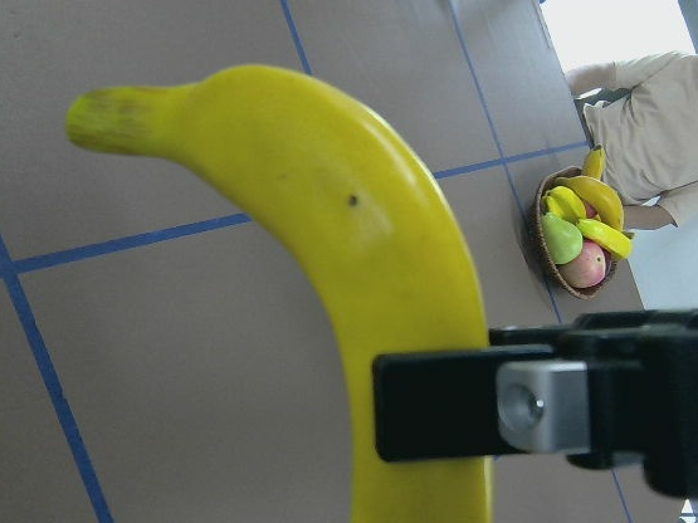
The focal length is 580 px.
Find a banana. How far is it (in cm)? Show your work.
Position in the image: (600, 195)
Endpoints: (572, 176), (623, 217)
Size in the image = sqrt((623 - 572)^2 + (217 - 176)^2) = 65 px
Physical size: about 12.1 cm
Depth = focal length * physical size / size in the image = 580 * 12.1 / 65 = 108.0 cm
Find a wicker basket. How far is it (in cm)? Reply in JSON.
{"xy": [538, 208], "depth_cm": 97.0}
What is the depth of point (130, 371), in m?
0.481
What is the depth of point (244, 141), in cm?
13.5
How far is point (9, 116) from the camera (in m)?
0.457
